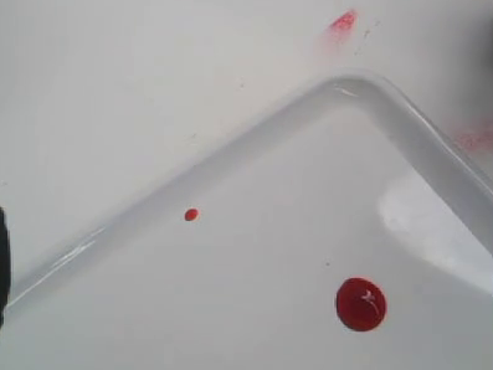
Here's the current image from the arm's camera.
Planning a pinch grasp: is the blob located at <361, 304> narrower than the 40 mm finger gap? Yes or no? yes
